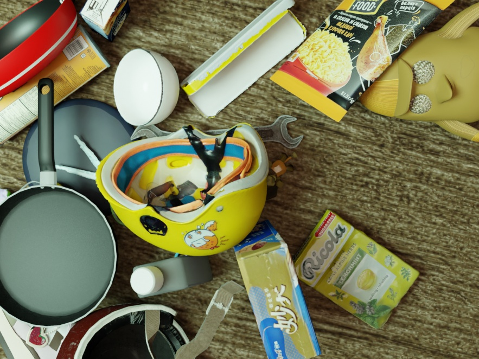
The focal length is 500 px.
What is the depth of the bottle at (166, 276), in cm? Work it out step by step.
Edges: (131, 286), (209, 263)
Actual size ≈ 12.0 cm
Size in pixels = sqrt((209 - 131)^2 + (286 - 263)^2) = 81 px
Depth = focal length * actual size / size in pixels = 500 * 12.0 / 81 = 74.1 cm
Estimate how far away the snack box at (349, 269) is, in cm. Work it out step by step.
Edges: (306, 239), (399, 302)
Actual size ≈ 17.9 cm
Size in pixels = sqrt((399 - 306)^2 + (302 - 239)^2) = 112 px
Depth = focal length * actual size / size in pixels = 500 * 17.9 / 112 = 79.9 cm
